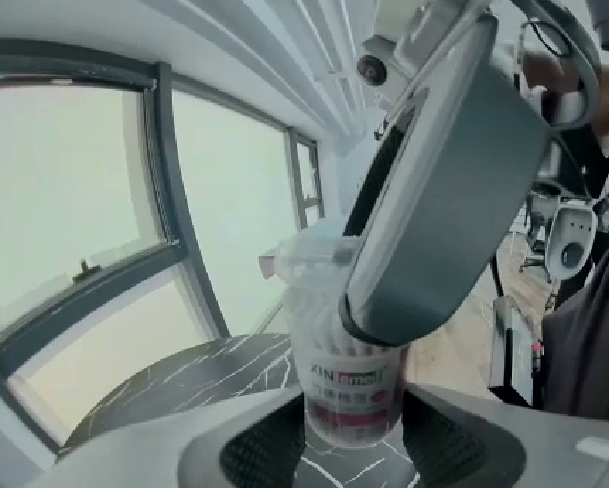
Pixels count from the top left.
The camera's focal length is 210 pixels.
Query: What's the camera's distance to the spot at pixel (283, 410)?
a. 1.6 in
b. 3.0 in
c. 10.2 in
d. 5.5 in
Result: b.
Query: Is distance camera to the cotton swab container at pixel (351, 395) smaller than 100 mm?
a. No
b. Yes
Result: b.
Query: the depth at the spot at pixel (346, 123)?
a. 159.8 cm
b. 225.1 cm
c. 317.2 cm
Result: c.
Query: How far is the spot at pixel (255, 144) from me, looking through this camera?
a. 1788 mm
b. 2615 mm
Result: a.
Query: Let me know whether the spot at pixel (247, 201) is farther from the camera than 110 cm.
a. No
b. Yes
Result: b.
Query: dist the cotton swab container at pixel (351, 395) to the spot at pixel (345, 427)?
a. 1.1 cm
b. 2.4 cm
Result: b.
